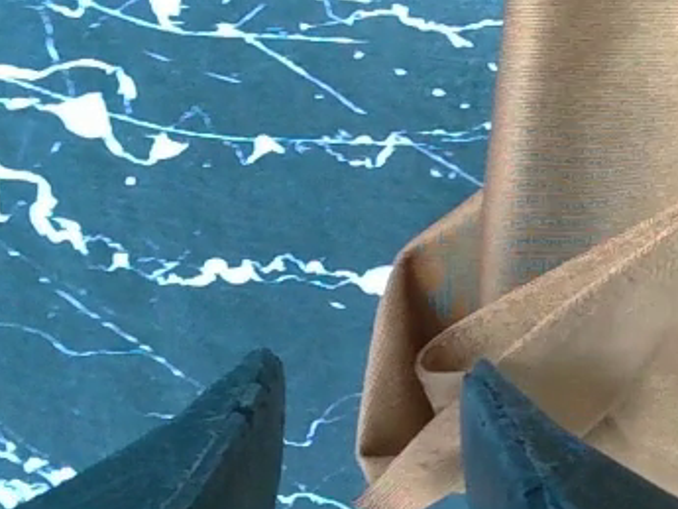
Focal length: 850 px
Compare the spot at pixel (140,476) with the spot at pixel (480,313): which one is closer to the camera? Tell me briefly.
Looks like the spot at pixel (140,476).
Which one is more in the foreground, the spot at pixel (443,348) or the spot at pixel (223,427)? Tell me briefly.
Closer: the spot at pixel (223,427)
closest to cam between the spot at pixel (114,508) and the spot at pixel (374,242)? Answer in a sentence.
The spot at pixel (114,508) sits closer.
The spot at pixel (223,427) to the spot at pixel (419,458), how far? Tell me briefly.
10.4 cm or so.
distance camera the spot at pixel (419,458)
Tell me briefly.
Approximately 20.0 cm.
